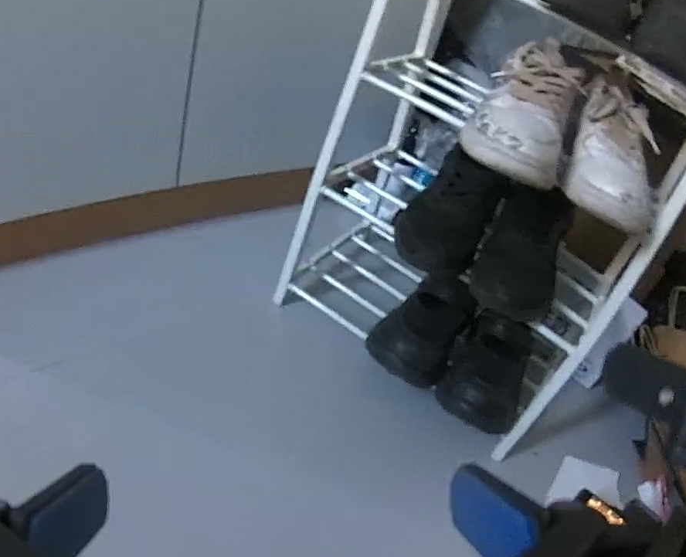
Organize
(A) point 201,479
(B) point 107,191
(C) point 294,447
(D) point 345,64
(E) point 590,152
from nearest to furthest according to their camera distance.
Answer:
(E) point 590,152
(A) point 201,479
(C) point 294,447
(B) point 107,191
(D) point 345,64

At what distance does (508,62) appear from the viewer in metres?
0.63

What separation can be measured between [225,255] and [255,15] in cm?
39.3

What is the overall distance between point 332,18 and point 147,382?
0.62 meters

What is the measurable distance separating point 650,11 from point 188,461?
73.0 centimetres

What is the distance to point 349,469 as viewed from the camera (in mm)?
697

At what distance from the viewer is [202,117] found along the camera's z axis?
83.3cm

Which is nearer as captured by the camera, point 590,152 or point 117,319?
point 590,152

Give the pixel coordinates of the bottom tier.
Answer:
(346, 289)

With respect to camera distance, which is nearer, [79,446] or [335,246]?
[79,446]

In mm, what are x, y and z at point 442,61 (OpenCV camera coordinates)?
(217, -462, 1144)

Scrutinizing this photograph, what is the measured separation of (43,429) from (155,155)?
0.44 meters

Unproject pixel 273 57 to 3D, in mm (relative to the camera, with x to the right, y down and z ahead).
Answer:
(-99, -344, 836)

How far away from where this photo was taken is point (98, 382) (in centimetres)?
68.1

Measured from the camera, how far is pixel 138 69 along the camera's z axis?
71.2 centimetres

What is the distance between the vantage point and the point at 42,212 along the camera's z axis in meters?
0.76

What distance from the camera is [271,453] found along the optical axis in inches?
26.86

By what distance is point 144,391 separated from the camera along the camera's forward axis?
69.2cm

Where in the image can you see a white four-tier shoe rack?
[372, 47]
